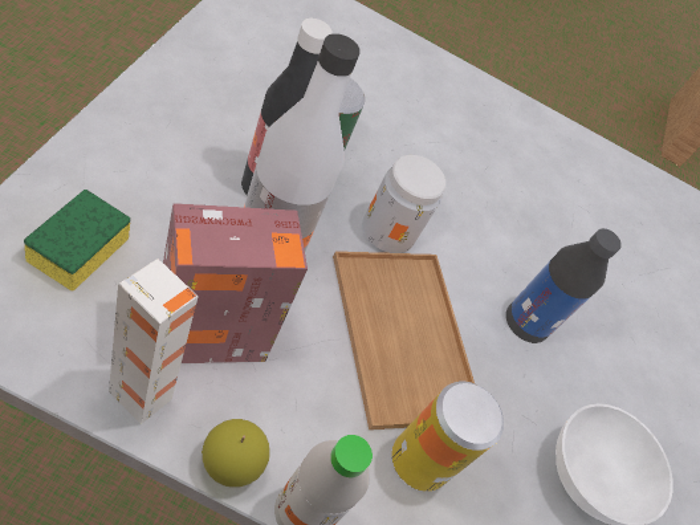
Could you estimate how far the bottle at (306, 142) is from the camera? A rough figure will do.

About 63 centimetres.

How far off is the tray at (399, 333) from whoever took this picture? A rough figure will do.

About 81 centimetres.

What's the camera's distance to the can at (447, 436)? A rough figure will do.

About 62 centimetres.

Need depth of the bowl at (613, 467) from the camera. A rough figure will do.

About 79 centimetres.

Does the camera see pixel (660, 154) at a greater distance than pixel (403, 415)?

Yes.

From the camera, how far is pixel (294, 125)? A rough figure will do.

About 63 centimetres.

